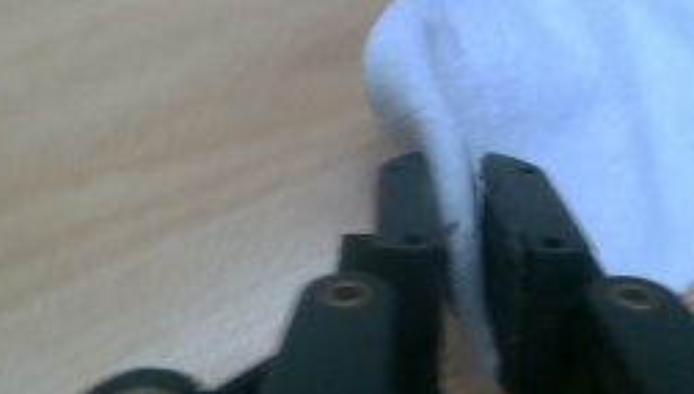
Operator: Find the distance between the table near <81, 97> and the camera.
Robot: 15.1 centimeters
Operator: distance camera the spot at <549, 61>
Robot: 13.4 centimeters
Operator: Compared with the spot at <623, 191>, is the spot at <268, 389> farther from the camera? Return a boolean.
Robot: false
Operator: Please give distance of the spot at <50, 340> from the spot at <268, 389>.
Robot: 8.7 centimeters
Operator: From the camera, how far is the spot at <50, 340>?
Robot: 13.0 centimeters
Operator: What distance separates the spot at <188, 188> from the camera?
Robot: 14.0 centimeters
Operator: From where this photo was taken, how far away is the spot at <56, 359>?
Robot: 12.9 centimeters
